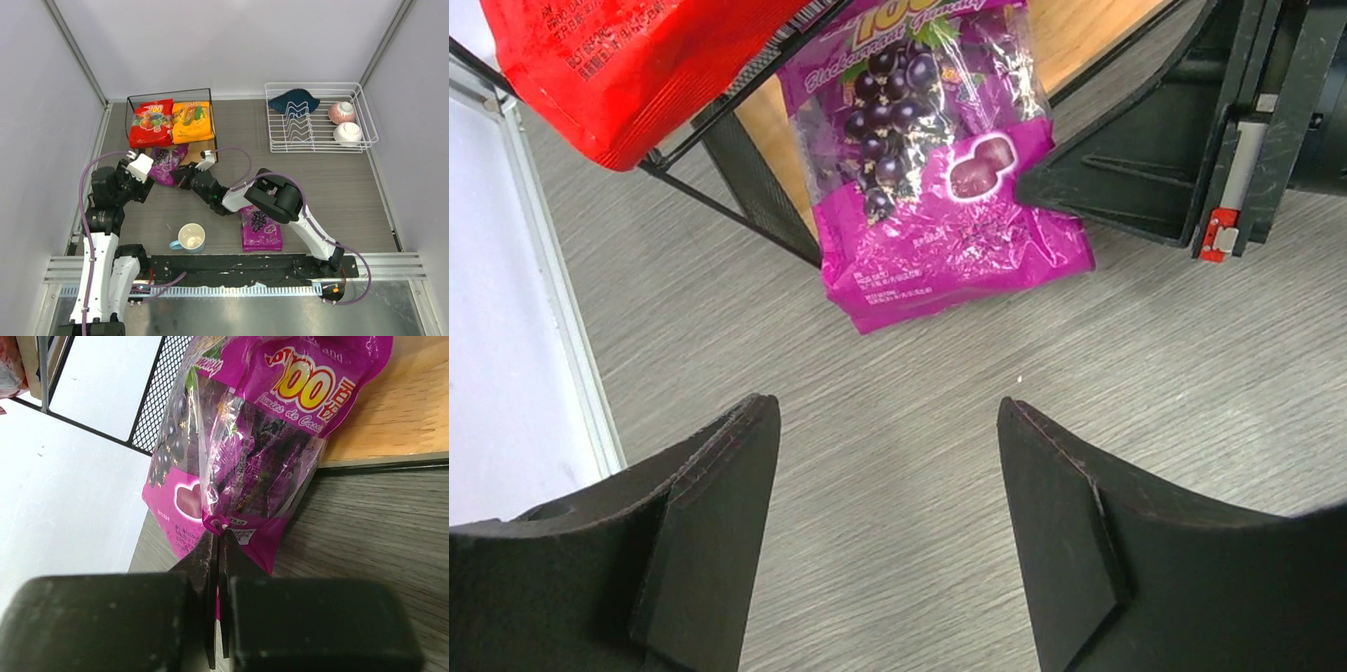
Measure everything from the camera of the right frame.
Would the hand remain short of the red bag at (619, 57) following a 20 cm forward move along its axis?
Nope.
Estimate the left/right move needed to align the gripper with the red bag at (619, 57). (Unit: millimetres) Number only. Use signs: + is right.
-71
